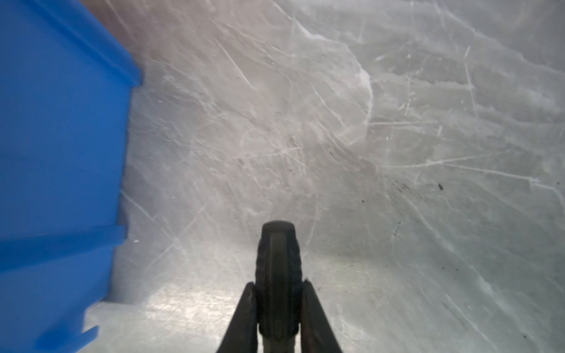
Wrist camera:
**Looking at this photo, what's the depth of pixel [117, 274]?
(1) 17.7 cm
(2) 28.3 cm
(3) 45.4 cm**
(1)

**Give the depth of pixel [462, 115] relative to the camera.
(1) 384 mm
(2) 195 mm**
(2)

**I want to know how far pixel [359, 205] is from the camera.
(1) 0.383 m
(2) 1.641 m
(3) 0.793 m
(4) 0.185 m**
(4)

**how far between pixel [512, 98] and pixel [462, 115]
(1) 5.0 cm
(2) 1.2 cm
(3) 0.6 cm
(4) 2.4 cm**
(1)

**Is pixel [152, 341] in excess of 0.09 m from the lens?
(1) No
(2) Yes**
(2)

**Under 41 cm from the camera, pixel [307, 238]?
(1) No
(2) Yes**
(2)

